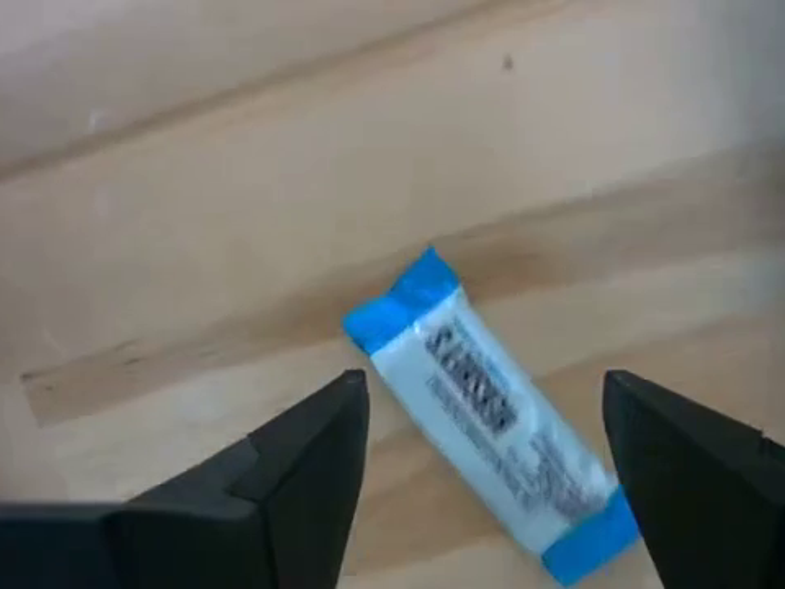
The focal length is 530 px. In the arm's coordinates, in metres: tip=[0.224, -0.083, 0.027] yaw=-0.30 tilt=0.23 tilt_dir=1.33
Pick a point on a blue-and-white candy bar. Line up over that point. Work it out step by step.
Blue-and-white candy bar: pixel (484, 429)
Where the gripper would land: (480, 357)
Offset right in the picture ≈ 0.002 m
Offset up in the picture ≈ -0.019 m
Picture right, in the arm's axes = (cos(yaw), sin(yaw)) = (cos(-0.30), sin(-0.30)) = (0.955, -0.296)
Picture up, in the arm's axes = (-sin(yaw), cos(yaw)) = (0.296, 0.955)
Move = offset right · picture right + offset up · picture up = 0.002 · (0.955, -0.296) + (-0.019) · (0.296, 0.955) = (-0.004, -0.019) m
New position = tip + move = (0.224, -0.083) + (-0.004, -0.019) = (0.220, -0.102) m
Distance to move = √((-0.004)² + (-0.019)²) = 0.019 m
Already lined up (within 0.02 m)? 0.019 < 0.02, so yes
